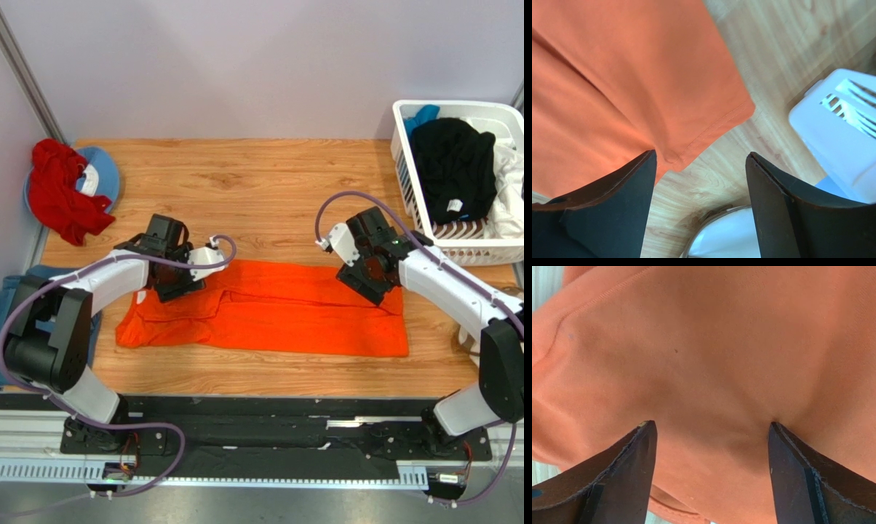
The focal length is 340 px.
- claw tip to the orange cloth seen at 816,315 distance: 7 cm.
